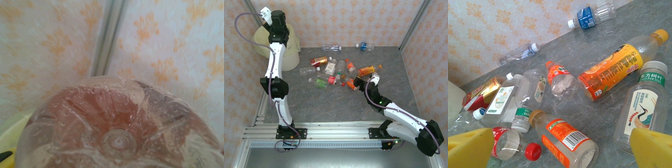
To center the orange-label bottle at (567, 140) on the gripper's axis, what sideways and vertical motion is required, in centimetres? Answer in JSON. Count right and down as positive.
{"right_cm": 0.8, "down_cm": 9.9}
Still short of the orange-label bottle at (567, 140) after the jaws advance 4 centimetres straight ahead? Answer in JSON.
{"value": true}
